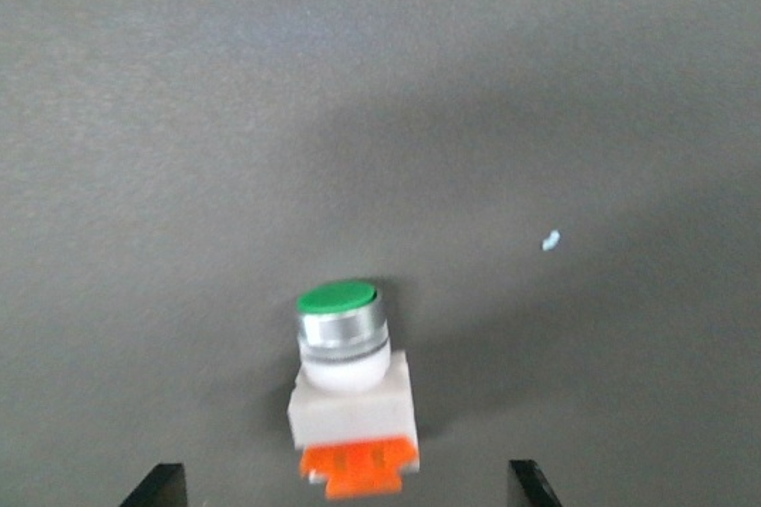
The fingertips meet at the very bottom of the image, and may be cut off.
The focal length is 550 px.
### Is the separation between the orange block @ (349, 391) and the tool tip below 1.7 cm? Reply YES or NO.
NO

